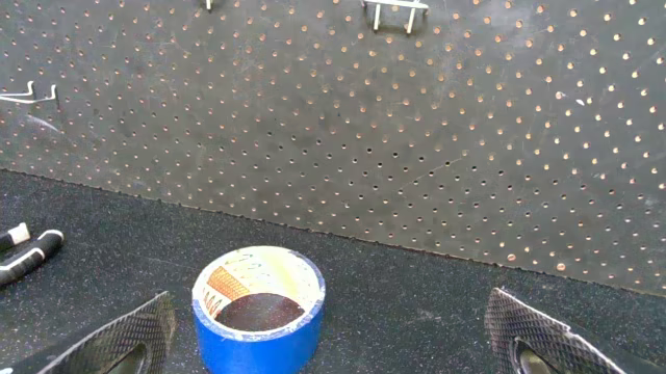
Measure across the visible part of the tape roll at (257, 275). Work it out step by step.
True size ≈ 8.2 cm
Edge pixels: (194, 310), (322, 310)
Size in pixels = 322 - 194 = 128 px
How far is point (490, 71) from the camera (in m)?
0.292
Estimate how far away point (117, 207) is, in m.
0.383
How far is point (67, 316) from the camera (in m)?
0.258
